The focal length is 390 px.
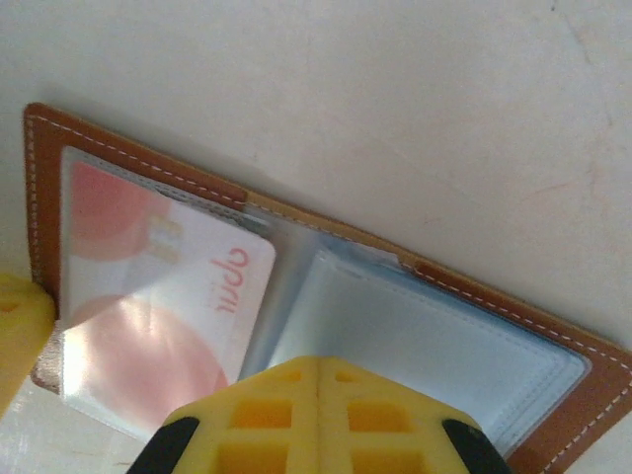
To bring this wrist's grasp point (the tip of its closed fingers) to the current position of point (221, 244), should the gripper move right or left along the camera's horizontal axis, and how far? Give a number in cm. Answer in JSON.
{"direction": "left", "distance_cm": 2.5}

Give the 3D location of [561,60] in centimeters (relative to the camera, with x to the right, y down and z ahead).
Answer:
(4.6, -3.3, 7.2)

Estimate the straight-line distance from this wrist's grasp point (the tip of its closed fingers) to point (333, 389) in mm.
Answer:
21

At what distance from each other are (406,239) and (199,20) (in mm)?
66

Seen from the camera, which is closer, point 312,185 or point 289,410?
point 289,410

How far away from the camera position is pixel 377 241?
0.093 metres

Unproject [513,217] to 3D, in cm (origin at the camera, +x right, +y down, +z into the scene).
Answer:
(4.4, -0.4, 8.5)

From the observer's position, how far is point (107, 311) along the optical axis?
0.116m

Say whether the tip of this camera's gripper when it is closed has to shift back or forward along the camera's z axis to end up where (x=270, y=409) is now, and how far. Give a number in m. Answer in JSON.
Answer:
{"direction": "back", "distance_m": 0.022}

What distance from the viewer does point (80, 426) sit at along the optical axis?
0.497 feet

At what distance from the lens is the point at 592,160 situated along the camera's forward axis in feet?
0.254

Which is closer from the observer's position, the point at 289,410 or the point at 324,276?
the point at 289,410

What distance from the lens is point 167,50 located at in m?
0.085

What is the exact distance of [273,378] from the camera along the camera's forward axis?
7.8cm

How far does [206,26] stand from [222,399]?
0.247 feet

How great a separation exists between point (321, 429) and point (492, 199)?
0.193 ft

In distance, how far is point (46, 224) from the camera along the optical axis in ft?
0.364

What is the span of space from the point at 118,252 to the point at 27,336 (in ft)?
0.121

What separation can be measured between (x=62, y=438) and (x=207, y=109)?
0.154 m

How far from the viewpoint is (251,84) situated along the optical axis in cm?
8.5

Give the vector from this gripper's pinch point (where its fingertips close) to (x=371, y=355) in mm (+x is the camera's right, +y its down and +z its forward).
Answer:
(14, -3, 6)

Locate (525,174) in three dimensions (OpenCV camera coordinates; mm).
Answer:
(44, -13, 81)

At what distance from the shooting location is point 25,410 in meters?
0.155

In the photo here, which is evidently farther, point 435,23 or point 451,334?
point 451,334

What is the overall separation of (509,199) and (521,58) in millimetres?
28
